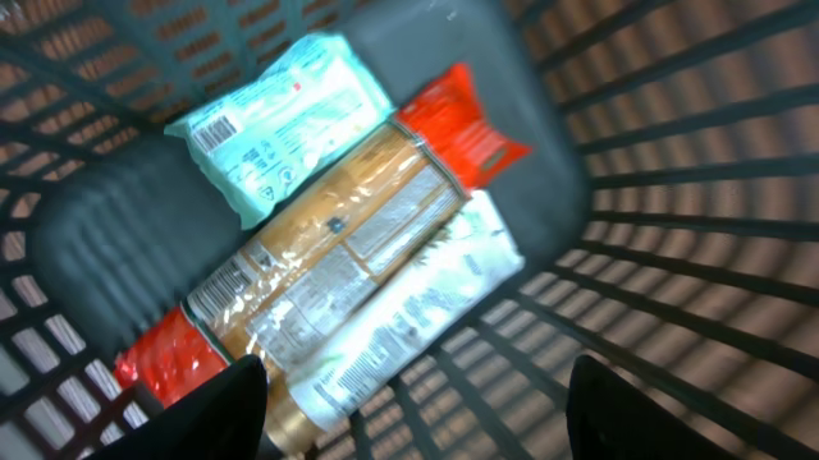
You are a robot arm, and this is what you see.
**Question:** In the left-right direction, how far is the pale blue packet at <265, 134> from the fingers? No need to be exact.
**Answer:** Just about 0.09 meters to the left.

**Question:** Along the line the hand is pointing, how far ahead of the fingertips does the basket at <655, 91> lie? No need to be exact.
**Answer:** Looks like 0.19 meters.

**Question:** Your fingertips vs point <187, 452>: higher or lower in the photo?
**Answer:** In the photo, the fingertips appear higher than point <187, 452>.

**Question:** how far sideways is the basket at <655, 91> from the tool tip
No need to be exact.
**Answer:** Approximately 0.15 meters to the right.

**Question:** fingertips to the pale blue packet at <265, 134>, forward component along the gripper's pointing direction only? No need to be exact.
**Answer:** Roughly 0.19 meters ahead of the tips.

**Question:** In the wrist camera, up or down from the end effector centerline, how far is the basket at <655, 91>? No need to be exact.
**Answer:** It's 0.04 meters up.

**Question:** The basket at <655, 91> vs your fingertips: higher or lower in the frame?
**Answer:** In the frame, the basket at <655, 91> appears higher than the fingertips.

